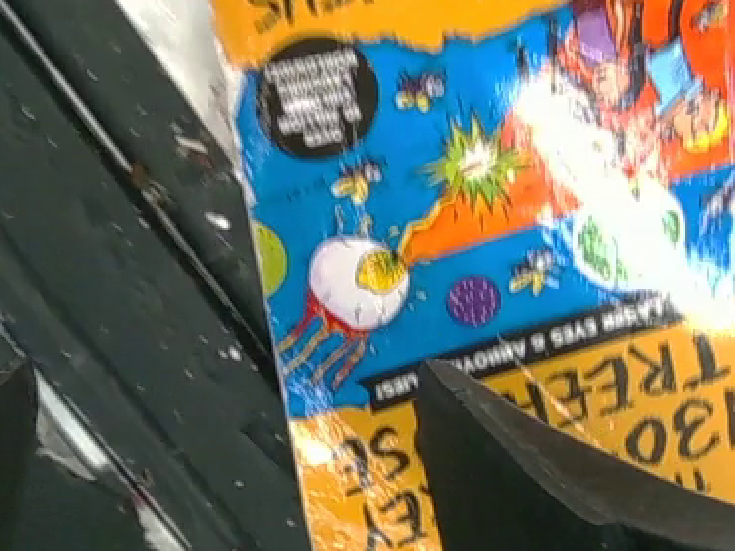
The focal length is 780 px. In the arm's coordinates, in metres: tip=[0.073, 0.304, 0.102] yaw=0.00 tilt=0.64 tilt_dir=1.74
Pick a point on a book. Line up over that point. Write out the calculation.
Book: at (488, 4)
Spot straight below the gripper: (262, 295)
Gap right in the image ~ 0.056 m
Gap up in the image ~ 0.074 m
Image right, in the arm's axes = (cos(yaw), sin(yaw)) = (cos(0.00), sin(0.00)) = (1.000, 0.000)
Image up, in the arm's axes = (-sin(yaw), cos(yaw)) = (0.000, 1.000)
Move = gap right * image right + gap up * image up = 0.056 * (1.000, 0.000) + 0.074 * (0.000, 1.000) = (0.056, 0.074) m
Target = tip + move = (0.073, 0.304) + (0.056, 0.074) = (0.129, 0.378) m
Length of the move = sqrt(0.056**2 + 0.074**2) = 0.093 m
Lined up to begin with (within 0.02 m)? 0.093 >= 0.02, so no
